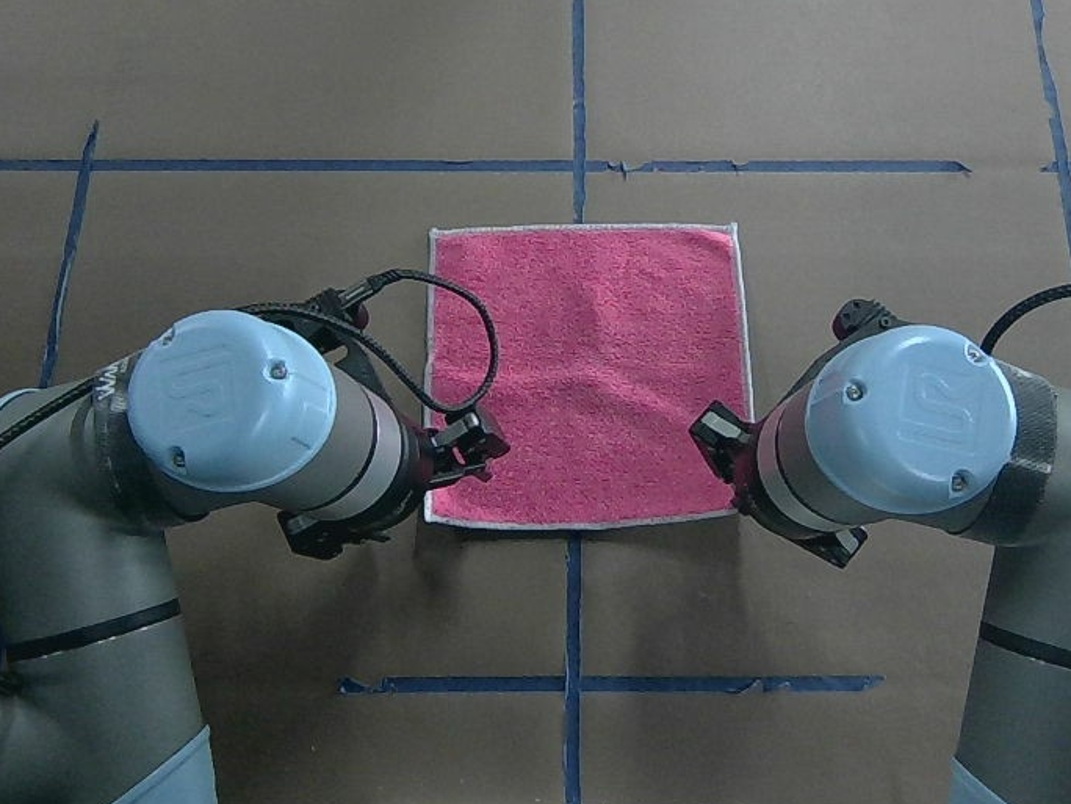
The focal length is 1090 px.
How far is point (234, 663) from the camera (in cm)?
76.0
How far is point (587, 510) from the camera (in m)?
0.797
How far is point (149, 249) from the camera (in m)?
0.864
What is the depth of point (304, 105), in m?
0.922
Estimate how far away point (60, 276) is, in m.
0.857
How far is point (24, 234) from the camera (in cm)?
87.1
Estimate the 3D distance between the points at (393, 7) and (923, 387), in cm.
65.7
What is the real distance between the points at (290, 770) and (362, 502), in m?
0.272
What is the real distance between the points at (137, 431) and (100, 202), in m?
0.491
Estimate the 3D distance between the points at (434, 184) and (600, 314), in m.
0.178
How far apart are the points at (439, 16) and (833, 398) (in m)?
0.614
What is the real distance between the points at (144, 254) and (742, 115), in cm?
49.7
